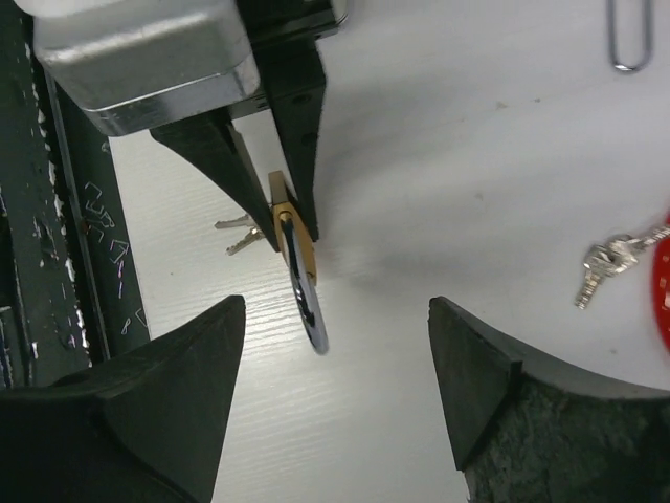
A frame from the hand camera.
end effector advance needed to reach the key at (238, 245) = 10.2 cm
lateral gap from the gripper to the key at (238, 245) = left: 6.8 cm
